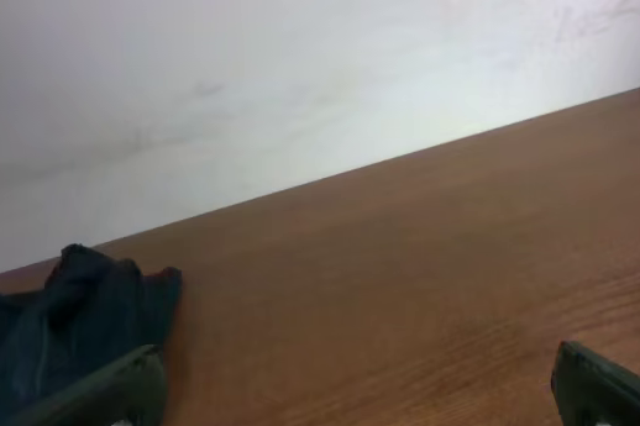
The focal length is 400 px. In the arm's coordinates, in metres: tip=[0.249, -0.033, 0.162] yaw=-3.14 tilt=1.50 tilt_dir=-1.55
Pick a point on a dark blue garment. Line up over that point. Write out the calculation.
Dark blue garment: at (43, 337)
Where the gripper would land: below the image
Offset right in the image ~ -0.236 m
Offset up in the image ~ 0.126 m
Image right, in the arm's axes = (cos(yaw), sin(yaw)) = (cos(-3.14), sin(-3.14)) = (-1.000, -0.002)
Image up, in the arm's axes = (-sin(yaw), cos(yaw)) = (0.002, -1.000)
Move = offset right * image right + offset up * image up = -0.236 * (-1.000, -0.002) + 0.126 * (0.002, -1.000) = (0.236, -0.126) m
Target = tip + move = (0.249, -0.033) + (0.236, -0.126) = (0.485, -0.159) m
Distance to move = sqrt(0.236**2 + (-0.126)**2) = 0.268 m
Lined up to begin with (within 0.02 m)? 0.268 >= 0.02, so no
